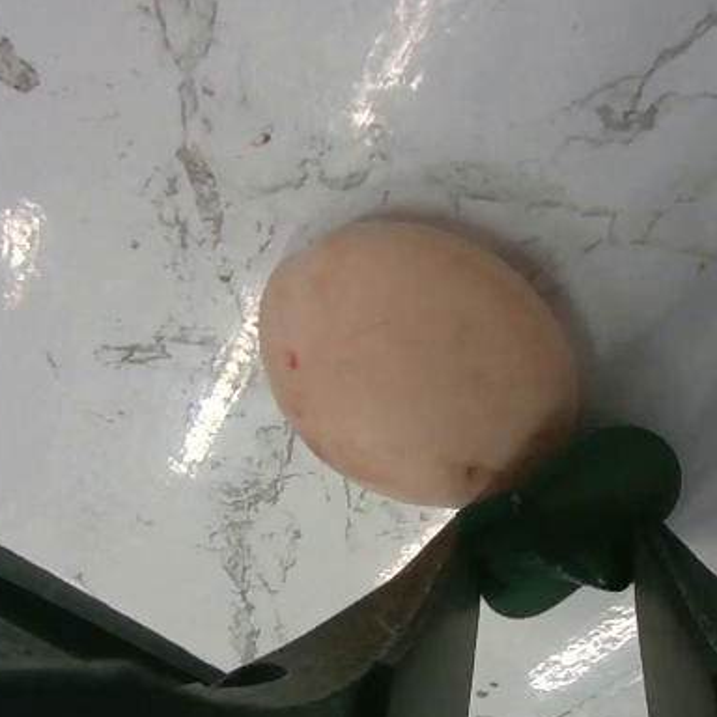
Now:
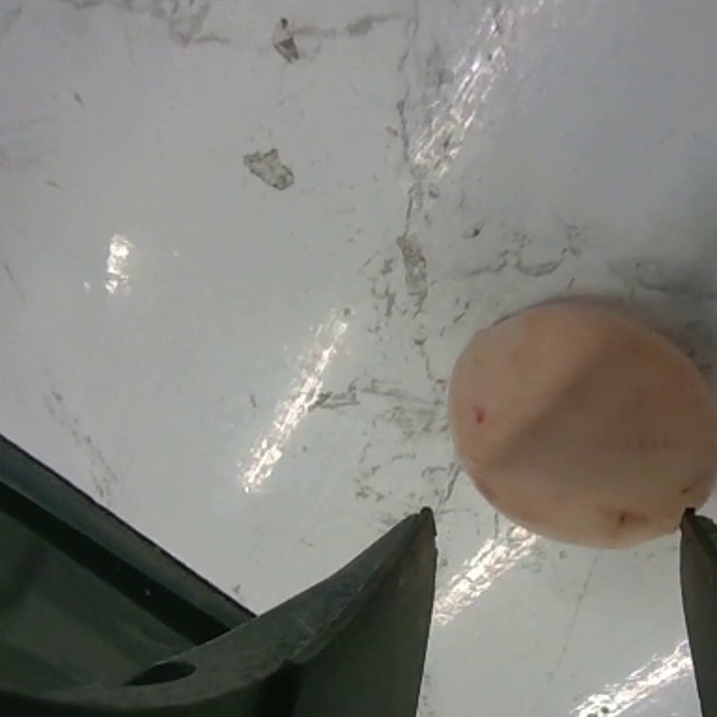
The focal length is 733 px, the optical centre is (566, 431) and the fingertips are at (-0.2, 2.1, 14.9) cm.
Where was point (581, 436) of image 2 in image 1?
[407, 378]
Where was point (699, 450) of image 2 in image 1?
[547, 389]
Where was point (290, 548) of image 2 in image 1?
[128, 527]
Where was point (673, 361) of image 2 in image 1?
[506, 285]
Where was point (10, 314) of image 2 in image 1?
out of view
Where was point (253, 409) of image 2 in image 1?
[52, 369]
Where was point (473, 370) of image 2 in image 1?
[277, 306]
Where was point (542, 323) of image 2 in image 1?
[345, 244]
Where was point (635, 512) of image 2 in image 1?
[483, 464]
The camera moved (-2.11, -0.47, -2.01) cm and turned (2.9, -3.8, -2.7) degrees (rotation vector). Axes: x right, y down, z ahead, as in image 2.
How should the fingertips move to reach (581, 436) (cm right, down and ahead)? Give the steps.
Match in image 1: (407, 378)
Lens distortion: small
Without the rotation = (407, 378) rotated by (-2.9, 3.8, 2.7) degrees = (459, 409)
Shift in x = 459 − 581 = -122 px
Pixels from centre = 459 − 566 = -107 px
Depth = (focal length × move right − pixels from centre × move ahead) ÷ shift = (733 × (-2.11) − (-107) × (-2.01)) ÷ (-122) = (-1546.63 − 215.07) ÷ (-122) = -1761.7 ÷ (-122) = 14.4 cm
Right of the camera = (x − centre x) × depth ÷ focal length = (581 − 566) × 14.4 ÷ 733 = 0.3 cm
Down from the camera = (y − centre y) × depth ÷ focal length = (436 − 431) × 14.4 ÷ 733 = 0.1 cm
From the fingertips = (right, down, depth) − fingertips = (0.3, 0.1, 14.4) − (-0.2, 2.1, 14.9) = (0.5, -2.0, -0.5) cm
Would closing now pinch that exact spot? maybe
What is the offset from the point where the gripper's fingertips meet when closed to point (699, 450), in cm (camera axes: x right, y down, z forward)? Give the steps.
Match in image 1: (547, 389)
Lens distortion: small
Without the rotation = (547, 389) rotated by (-2.9, 3.8, 2.7) degrees = (597, 426)
Shift in x = 597 − 699 = -102 px
Pixels from centre = 597 − 566 = 31 px
Depth = (focal length × move right − pixels from centre × move ahead) ÷ shift = (733 × (-2.11) − 31 × (-2.01)) ÷ (-102) = (-1546.63 − (-62.31)) ÷ (-102) = -1484.32 ÷ (-102) = 14.6 cm
Right of the camera = (x − centre x) × depth ÷ focal length = (699 − 566) × 14.6 ÷ 733 = 2.6 cm
Down from the camera = (y − centre y) × depth ÷ focal length = (450 − 431) × 14.6 ÷ 733 = 0.4 cm
From the fingertips = (right, down, depth) − fingertips = (2.6, 0.4, 14.6) − (-0.2, 2.1, 14.9) = (2.8, -1.7, -0.3) cm
Would closing now pinch that exact spot? maybe
